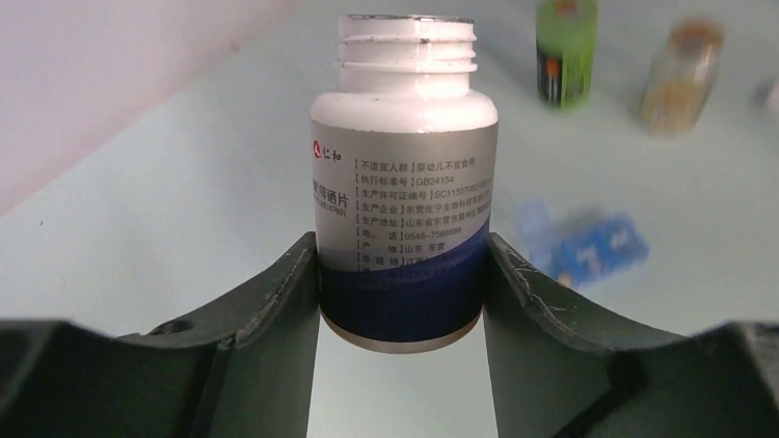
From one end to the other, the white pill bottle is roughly 0.08 m.
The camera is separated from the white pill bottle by 0.10 m.
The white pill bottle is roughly 0.05 m across.
